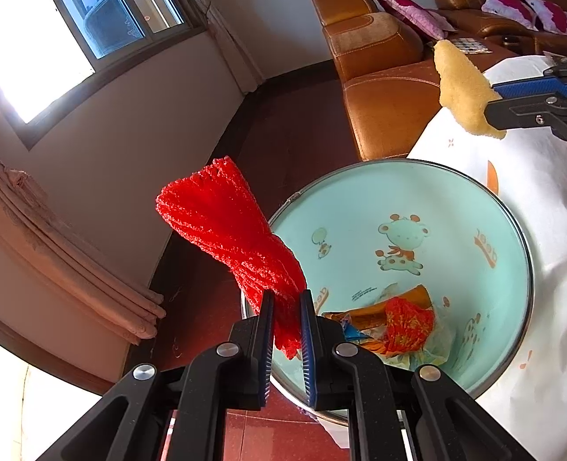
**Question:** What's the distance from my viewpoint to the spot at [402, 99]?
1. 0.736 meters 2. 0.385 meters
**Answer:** 1. 0.736 meters

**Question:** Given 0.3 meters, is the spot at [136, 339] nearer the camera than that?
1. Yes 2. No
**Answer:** 2. No

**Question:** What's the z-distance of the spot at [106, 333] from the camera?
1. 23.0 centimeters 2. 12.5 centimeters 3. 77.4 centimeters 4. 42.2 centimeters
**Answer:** 3. 77.4 centimeters

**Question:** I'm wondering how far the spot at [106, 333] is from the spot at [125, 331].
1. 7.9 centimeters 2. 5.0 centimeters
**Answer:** 1. 7.9 centimeters

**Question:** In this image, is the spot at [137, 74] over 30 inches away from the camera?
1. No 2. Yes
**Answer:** 2. Yes

